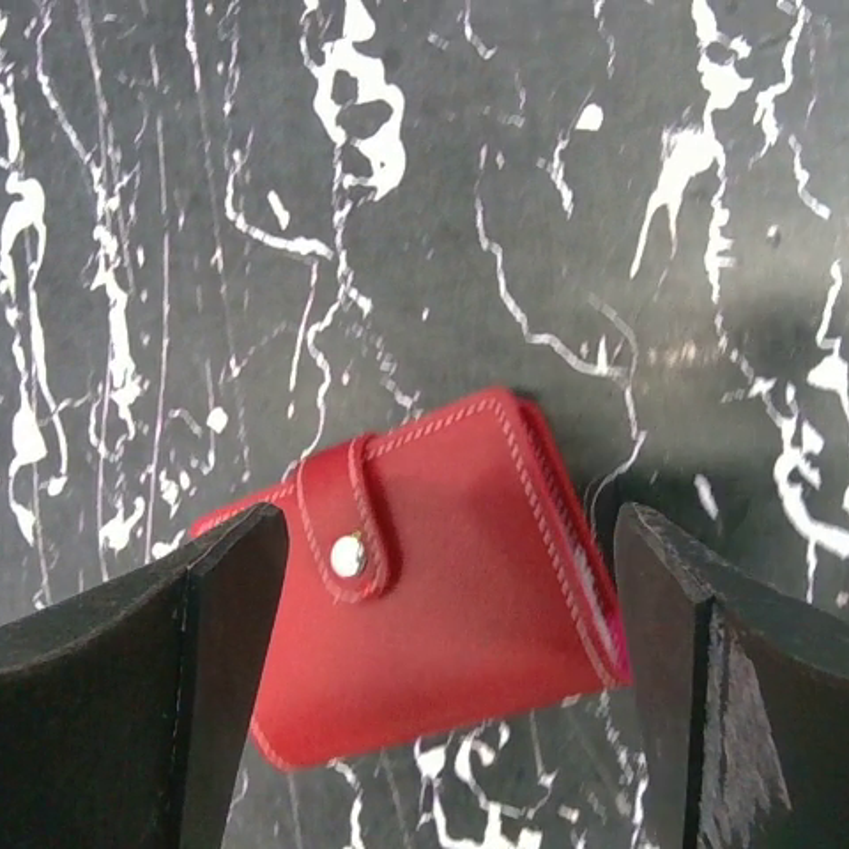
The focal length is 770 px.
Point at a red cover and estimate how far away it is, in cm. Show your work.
Position in the image: (466, 632)
Endpoints: (370, 438), (451, 728)
Apparent size = sqrt((451 - 370)**2 + (728 - 438)**2) = 301 px
Physical size ~ 7.5 cm
Depth = focal length * physical size / apparent size = 770 * 7.5 / 301 = 19.2 cm
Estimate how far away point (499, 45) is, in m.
0.191
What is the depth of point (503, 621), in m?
0.181
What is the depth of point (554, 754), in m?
0.203
